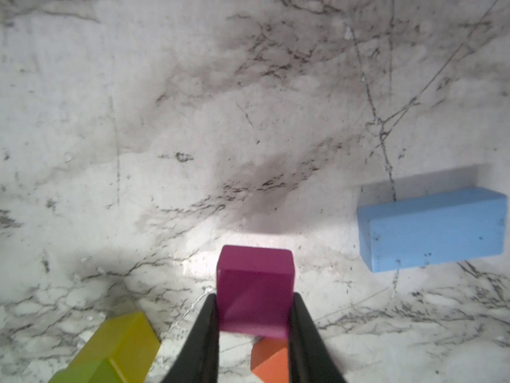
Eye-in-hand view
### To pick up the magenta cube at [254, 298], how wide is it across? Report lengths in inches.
1.1in

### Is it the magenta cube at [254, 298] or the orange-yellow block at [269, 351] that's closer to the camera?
the magenta cube

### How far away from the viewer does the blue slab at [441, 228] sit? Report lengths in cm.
9.9cm

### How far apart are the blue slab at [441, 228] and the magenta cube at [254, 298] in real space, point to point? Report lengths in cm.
9.2cm

